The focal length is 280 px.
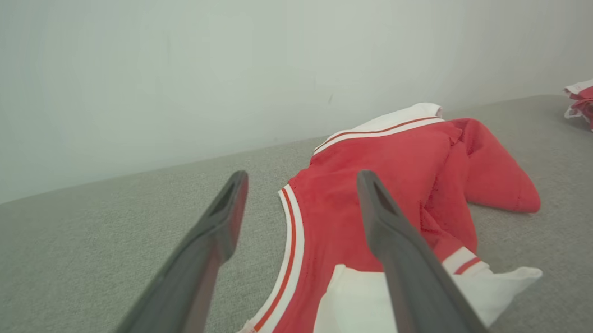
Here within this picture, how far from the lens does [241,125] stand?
520 millimetres

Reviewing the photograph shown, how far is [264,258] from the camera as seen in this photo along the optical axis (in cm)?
21.1

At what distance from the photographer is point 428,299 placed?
0.202ft

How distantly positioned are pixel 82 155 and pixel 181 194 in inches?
12.09

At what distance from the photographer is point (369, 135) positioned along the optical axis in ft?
0.95

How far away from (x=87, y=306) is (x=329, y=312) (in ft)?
0.57

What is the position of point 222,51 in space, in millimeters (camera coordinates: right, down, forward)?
(-122, -190, 450)

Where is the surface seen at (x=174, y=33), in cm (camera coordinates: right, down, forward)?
(-18.9, -20.6, 41.9)

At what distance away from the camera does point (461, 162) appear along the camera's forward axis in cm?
24.3

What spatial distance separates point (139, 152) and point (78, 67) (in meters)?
0.16

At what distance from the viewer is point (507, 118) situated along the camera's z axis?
405 millimetres

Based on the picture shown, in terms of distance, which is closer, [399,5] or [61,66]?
[61,66]

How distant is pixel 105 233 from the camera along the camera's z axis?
252 millimetres

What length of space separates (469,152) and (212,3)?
0.41 metres

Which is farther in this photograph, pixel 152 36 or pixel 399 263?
pixel 152 36

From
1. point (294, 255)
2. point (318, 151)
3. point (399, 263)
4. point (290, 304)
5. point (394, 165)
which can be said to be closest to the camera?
point (399, 263)

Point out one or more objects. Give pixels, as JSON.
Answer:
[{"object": "garment", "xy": [388, 177]}]

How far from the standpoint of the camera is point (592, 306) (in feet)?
0.54
